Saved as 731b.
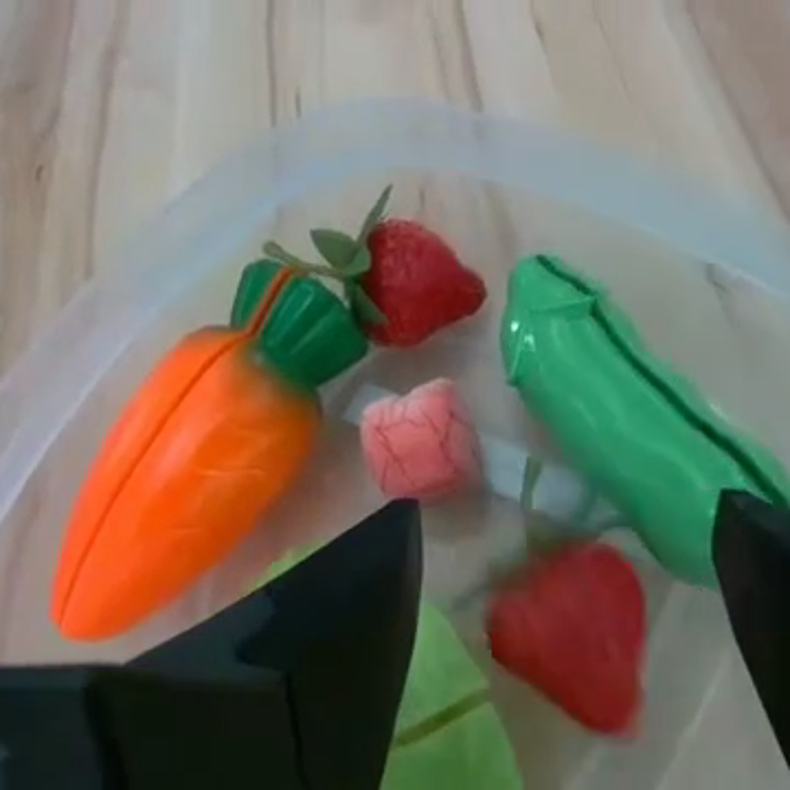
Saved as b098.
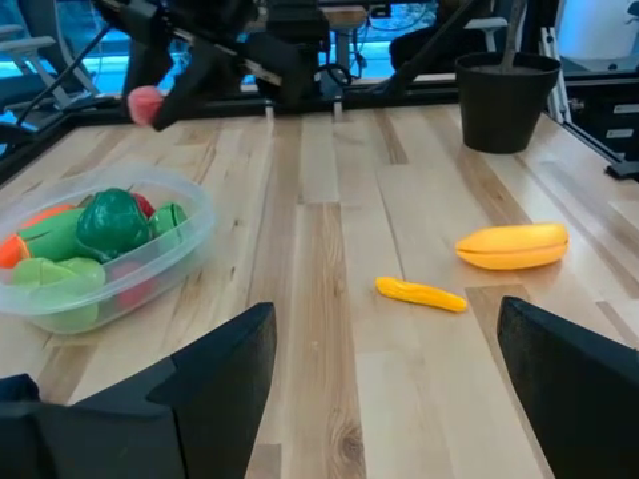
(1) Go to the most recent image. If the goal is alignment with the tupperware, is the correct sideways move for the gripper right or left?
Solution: left
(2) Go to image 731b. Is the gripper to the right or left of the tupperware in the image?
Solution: left
